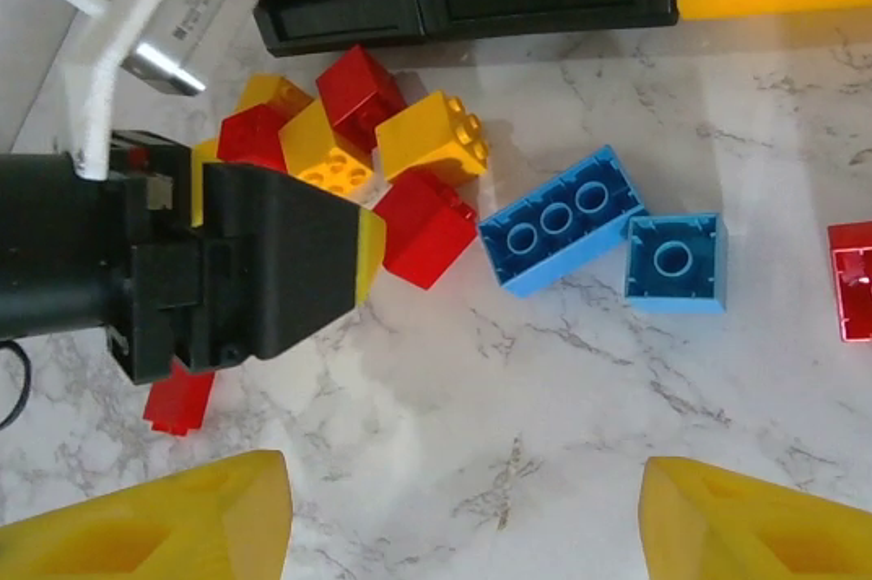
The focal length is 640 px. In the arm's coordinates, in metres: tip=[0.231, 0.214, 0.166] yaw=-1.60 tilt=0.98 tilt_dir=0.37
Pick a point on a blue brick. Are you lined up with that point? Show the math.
Blue brick: pixel (571, 220)
Going straight down, the gripper lands at: (695, 517)
Offset right in the image ~ -0.026 m
Offset up in the image ~ 0.106 m
Image right, in the arm's axes = (cos(yaw), sin(yaw)) = (cos(-1.60), sin(-1.60)) = (-0.029, -1.000)
Image up, in the arm's axes = (-sin(yaw), cos(yaw)) = (1.000, -0.029)
Move = offset right * image right + offset up * image up = -0.026 * (-0.029, -1.000) + 0.106 * (1.000, -0.029) = (0.107, 0.023) m
Target = tip + move = (0.231, 0.214) + (0.107, 0.023) = (0.338, 0.237) m
Distance to move = sqrt(0.107**2 + 0.023**2) = 0.109 m
Lined up (within 0.02 m)? 0.109 >= 0.02, so no
